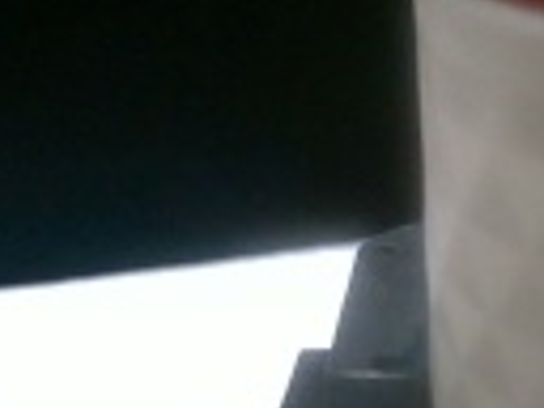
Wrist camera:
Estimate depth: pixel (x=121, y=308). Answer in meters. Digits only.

0.459

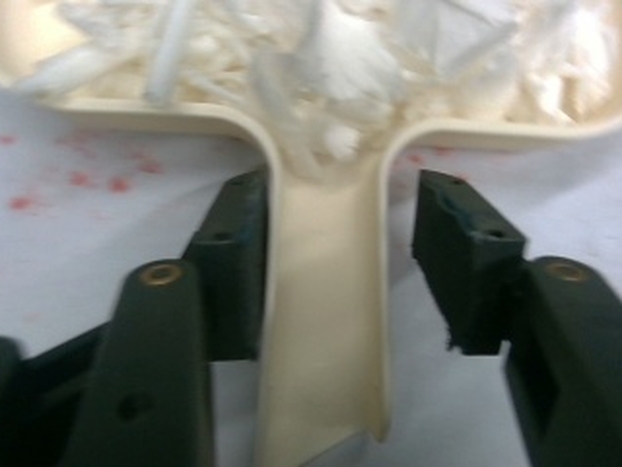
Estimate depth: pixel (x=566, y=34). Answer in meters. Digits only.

0.095

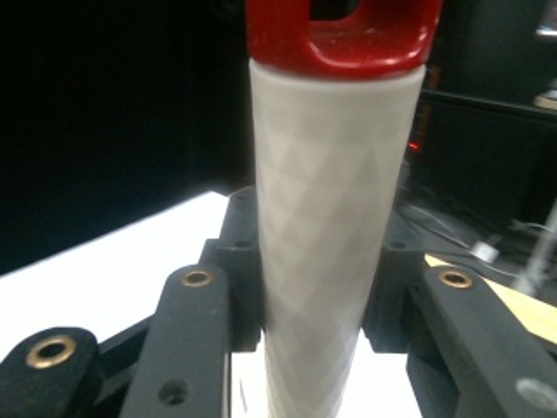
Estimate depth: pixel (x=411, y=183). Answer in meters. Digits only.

1.981

